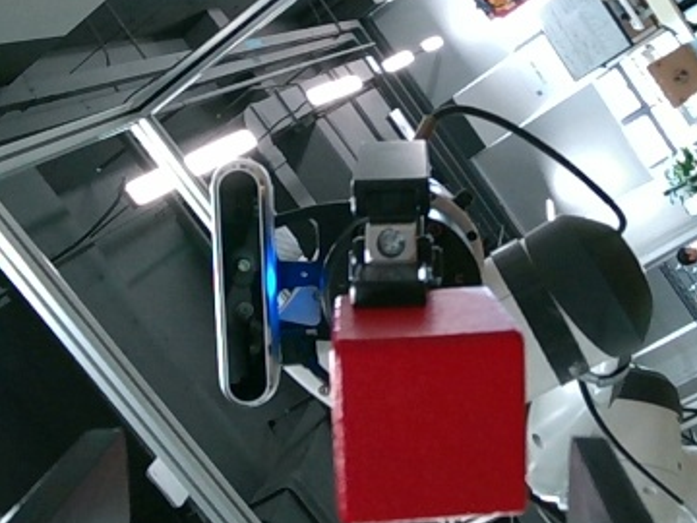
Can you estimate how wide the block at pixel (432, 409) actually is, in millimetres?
46 millimetres

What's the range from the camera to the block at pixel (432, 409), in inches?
6.8 inches

